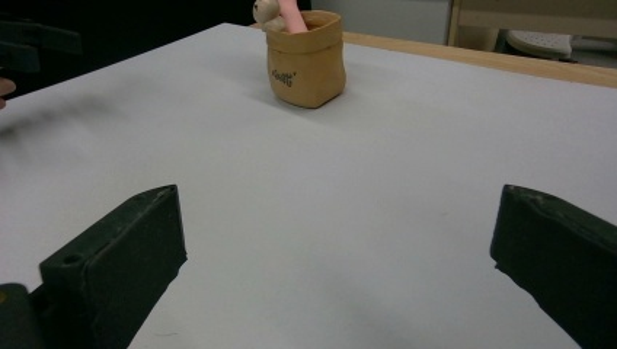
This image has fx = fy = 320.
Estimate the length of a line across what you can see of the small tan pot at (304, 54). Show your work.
Physical size ≈ 7.3 cm
Edges: (269, 62), (341, 56)
Apparent size = √((341 - 269)² + (62 - 56)²) = 72 px
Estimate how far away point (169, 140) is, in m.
0.319
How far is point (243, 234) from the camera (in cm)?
21.1
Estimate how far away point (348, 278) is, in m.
0.176
